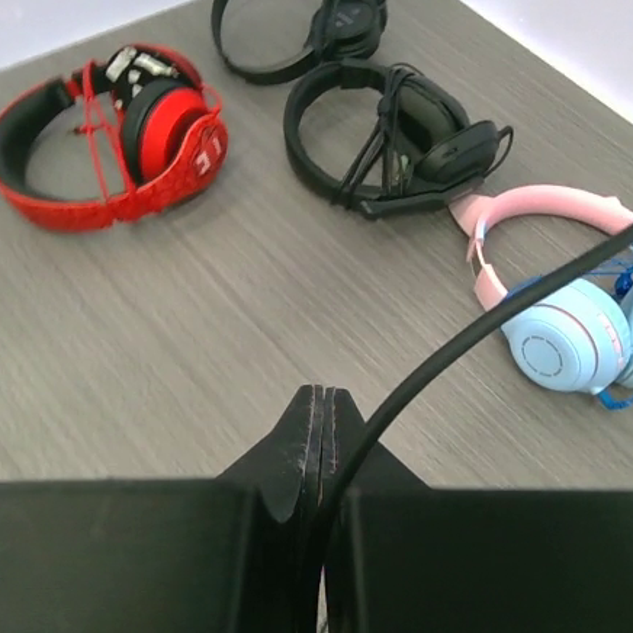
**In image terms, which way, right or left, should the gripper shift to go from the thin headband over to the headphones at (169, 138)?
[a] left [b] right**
[a]

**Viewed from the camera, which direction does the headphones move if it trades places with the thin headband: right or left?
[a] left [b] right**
[b]

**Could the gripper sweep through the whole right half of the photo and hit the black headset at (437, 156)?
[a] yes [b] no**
[a]

